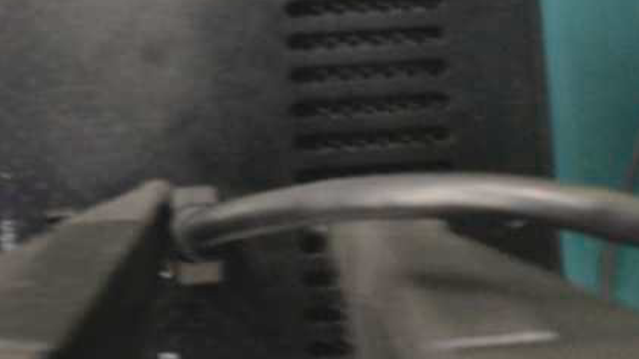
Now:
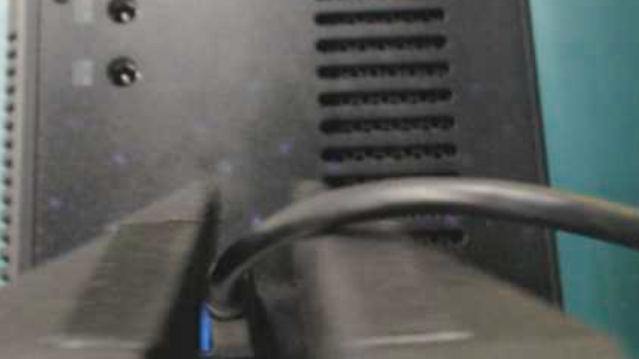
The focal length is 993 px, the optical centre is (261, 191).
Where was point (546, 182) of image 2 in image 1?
[543, 70]
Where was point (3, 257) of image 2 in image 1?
out of view
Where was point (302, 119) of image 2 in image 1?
[264, 1]
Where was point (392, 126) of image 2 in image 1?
[368, 5]
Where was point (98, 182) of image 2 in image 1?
[26, 80]
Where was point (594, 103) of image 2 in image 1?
out of view
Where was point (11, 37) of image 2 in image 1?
out of view
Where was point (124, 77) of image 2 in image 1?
out of view
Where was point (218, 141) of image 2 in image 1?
[166, 28]
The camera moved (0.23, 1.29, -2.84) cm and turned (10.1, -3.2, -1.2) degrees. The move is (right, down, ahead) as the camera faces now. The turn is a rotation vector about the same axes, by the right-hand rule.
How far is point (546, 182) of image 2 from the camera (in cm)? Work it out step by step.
Same point in image 1: (543, 70)
Lens distortion: small
Corrected for the turn = (543, 70) rotated by (-10.1, 3.2, 1.2) degrees = (603, 252)
Shift in y = 252 − 182 = 70 px
Pixels from centre = 252 − 191 = 61 px
Depth = (focal length × move down − pixels from centre × move ahead) ÷ shift = (993 × 1.29 − 61 × (-2.84)) ÷ 70 = (1280.97 − (-173.24)) ÷ 70 = 1454.21 ÷ 70 = 20.8 cm
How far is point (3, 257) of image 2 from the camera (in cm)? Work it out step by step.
Same point in image 1: out of view, so can't triangulate
Depth ≈ 21.3 cm
